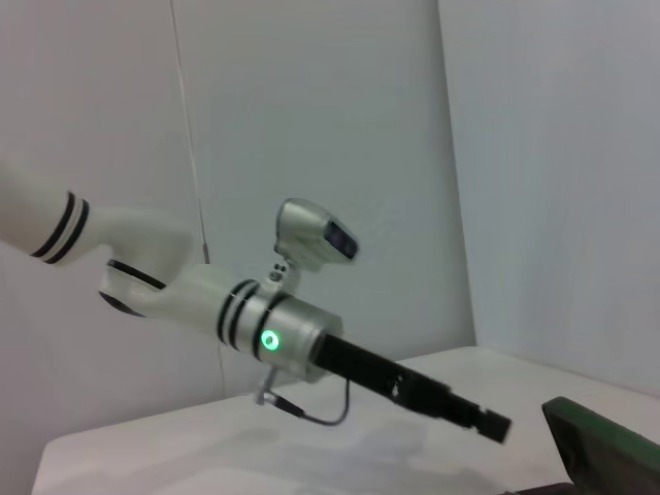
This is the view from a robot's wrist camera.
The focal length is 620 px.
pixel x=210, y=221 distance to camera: 79.8 cm
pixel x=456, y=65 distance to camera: 87.3 cm
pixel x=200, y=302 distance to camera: 46.0 cm
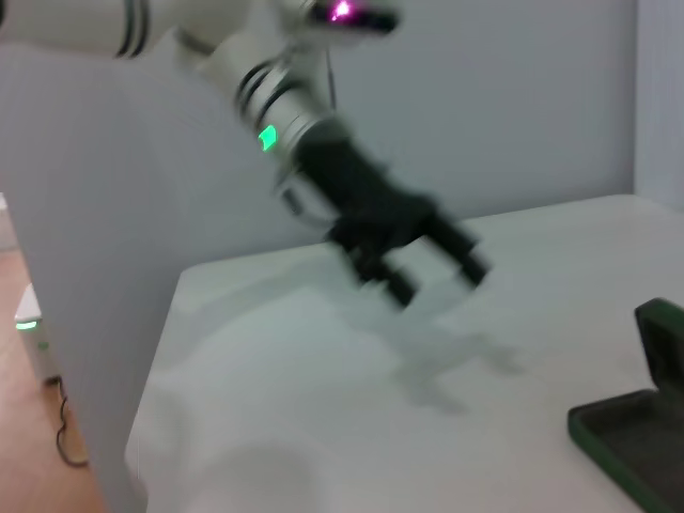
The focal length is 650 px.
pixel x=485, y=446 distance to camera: 41.4 cm
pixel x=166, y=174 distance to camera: 76.2 cm
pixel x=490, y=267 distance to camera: 69.1 cm
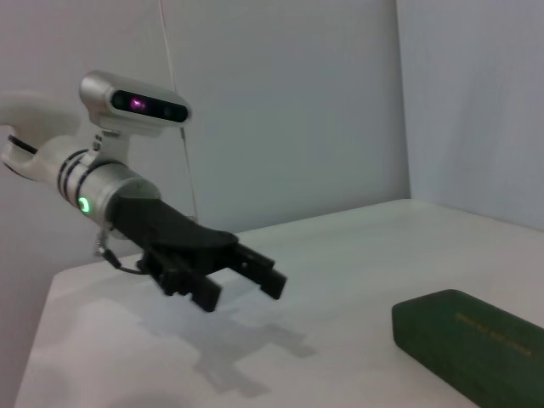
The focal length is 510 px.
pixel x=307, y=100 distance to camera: 84.3 cm
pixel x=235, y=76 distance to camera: 78.6 cm
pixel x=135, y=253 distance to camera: 77.7 cm
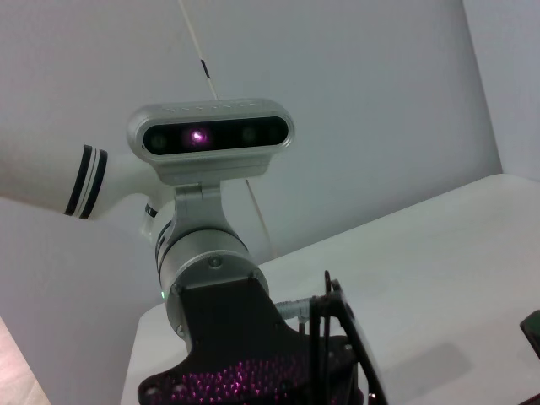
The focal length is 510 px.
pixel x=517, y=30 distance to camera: 64.9 cm
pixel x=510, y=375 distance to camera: 40.6 cm
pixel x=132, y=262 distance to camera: 73.5 cm
